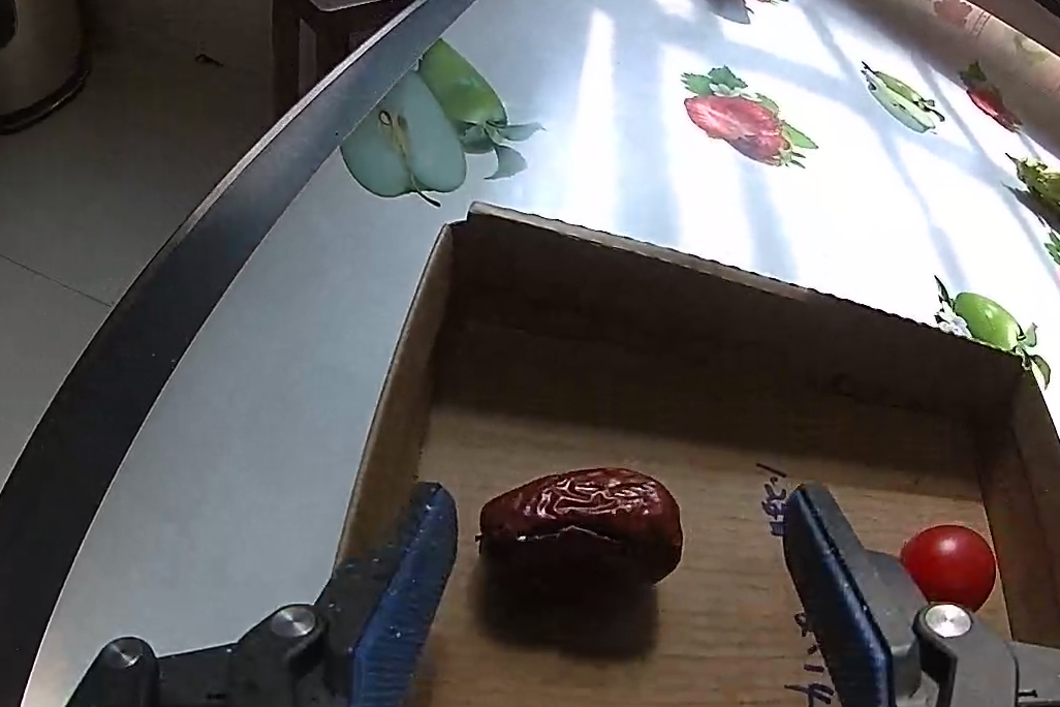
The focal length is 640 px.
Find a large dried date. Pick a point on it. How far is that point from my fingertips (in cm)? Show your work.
Where the fingertips would meet: at (620, 492), depth ≈ 13.1 cm
Large dried date: at (574, 527), depth ≈ 12.6 cm
Ahead = object depth - fingertip depth = 12.6 - 13.1 = -0.5 cm
Right of the fingertips ≈ -0.9 cm
Down from the fingertips ≈ 0.7 cm
Straight-line distance = √(ahead² + right² + down²) = √((-0.5)² + (-0.9)² + 0.7²) = 1.2 cm
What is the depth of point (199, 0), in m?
1.148
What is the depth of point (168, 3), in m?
1.145
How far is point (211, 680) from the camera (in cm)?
6.1
